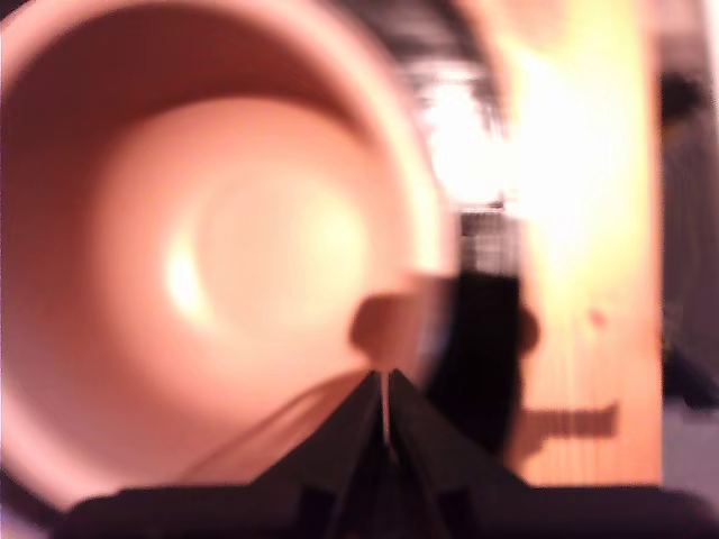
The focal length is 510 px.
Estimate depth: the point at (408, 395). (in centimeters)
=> 11.3 centimeters
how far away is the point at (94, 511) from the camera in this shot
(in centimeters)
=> 5.7 centimeters
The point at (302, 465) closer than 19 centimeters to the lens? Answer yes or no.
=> Yes
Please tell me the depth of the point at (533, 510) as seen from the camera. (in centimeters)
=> 5.4 centimeters
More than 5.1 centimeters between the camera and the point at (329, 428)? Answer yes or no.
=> Yes
